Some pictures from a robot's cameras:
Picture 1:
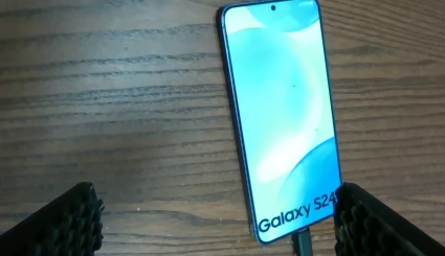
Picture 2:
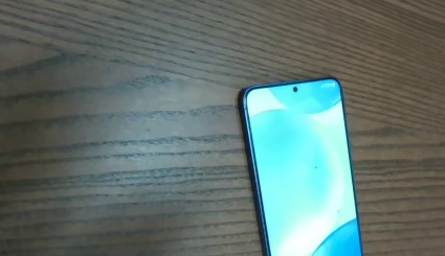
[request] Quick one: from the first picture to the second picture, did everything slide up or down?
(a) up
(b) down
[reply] (b)
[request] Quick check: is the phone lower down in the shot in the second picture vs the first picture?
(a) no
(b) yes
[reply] (b)
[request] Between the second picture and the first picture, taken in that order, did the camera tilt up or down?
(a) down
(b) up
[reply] (a)
